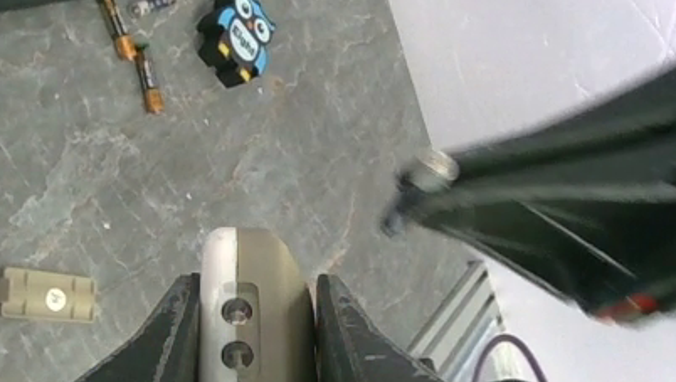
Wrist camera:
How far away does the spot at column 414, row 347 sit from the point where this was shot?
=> 686 mm
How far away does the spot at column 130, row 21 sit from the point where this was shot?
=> 440 mm
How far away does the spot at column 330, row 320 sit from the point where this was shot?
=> 118 mm
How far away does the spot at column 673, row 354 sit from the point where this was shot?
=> 808 mm
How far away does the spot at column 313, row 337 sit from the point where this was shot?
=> 129 mm
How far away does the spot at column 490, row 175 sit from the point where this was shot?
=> 232 mm
